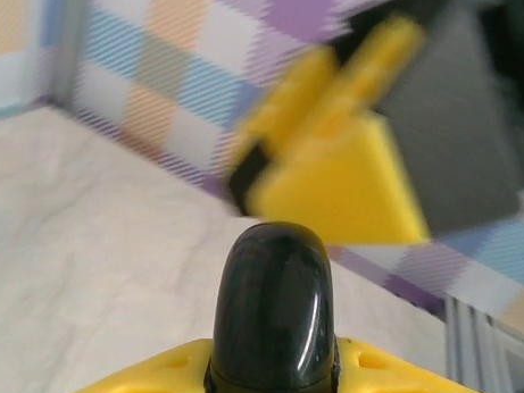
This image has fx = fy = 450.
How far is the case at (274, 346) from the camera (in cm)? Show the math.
Real size: about 2.0 cm
Edges: (213, 346), (338, 346)
Apparent size = 338 - 213 = 125 px
Depth = focal length * real size / apparent size = 450 * 2.0 / 125 = 7.2 cm
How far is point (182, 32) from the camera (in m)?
0.684
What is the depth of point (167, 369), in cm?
7.4
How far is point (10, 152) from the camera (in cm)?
59.3
